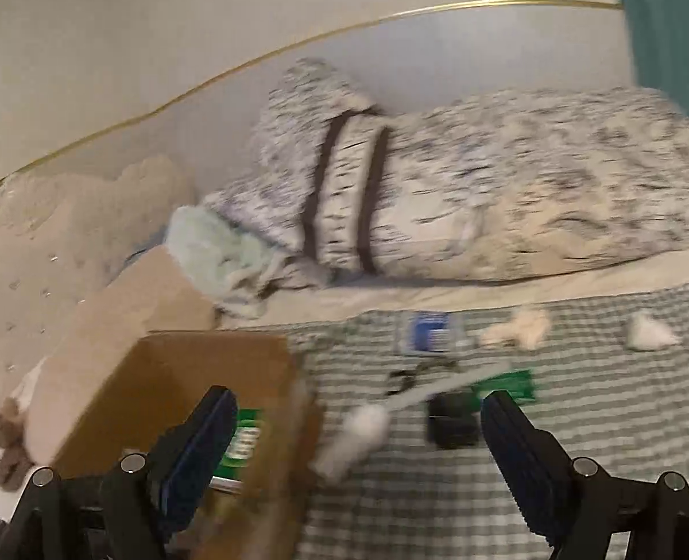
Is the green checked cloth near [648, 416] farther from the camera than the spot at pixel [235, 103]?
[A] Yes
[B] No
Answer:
B
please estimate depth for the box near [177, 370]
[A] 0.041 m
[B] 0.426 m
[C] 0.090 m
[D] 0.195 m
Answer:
B
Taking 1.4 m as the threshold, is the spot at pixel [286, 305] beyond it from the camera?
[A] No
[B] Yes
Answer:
A
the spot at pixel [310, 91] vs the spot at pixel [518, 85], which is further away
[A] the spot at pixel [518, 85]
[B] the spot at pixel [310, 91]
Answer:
A
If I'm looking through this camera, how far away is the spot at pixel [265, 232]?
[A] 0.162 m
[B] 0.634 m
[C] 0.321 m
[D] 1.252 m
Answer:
B
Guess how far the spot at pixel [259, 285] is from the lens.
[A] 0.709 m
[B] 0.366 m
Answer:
A
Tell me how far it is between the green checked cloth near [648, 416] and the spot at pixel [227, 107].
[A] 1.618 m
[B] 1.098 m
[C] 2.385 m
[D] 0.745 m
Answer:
A
